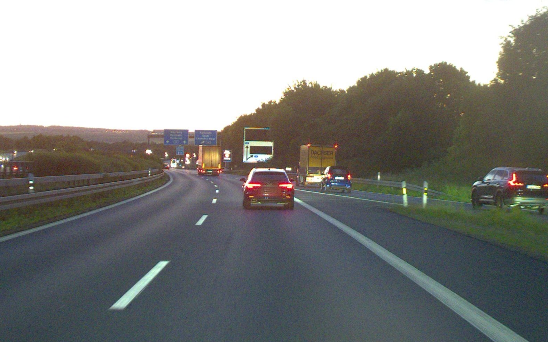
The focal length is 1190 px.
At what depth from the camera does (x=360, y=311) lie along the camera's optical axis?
12368 mm

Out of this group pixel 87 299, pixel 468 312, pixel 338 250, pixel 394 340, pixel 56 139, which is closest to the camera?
pixel 394 340

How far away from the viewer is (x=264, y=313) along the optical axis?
40.5 ft

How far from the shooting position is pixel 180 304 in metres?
12.9

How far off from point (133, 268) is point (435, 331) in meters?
7.23

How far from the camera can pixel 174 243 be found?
22.9 metres

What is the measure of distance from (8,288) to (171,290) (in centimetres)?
197

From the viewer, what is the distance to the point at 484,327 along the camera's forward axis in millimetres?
11234

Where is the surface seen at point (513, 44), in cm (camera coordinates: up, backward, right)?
(746, -7080, 1422)

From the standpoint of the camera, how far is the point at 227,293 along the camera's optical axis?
14.1 metres

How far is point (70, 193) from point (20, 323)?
2599 cm

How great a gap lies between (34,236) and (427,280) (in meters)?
11.2

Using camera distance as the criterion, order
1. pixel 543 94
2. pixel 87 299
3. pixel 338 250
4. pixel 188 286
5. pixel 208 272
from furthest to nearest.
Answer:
1. pixel 543 94
2. pixel 338 250
3. pixel 208 272
4. pixel 188 286
5. pixel 87 299

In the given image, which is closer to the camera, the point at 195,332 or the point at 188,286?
the point at 195,332

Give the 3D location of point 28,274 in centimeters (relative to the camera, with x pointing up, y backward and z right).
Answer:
(-141, -1633, -336)

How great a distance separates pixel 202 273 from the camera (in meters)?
16.6

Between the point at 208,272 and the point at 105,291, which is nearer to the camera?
the point at 105,291

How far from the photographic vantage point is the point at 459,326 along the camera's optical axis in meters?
11.4

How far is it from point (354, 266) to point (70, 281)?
4572 mm

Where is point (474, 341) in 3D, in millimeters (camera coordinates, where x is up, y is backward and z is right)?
(-1490, -10453, 1755)

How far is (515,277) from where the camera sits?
1620 centimetres

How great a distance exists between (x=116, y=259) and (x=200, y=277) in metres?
3.04

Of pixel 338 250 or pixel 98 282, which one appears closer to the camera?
pixel 98 282
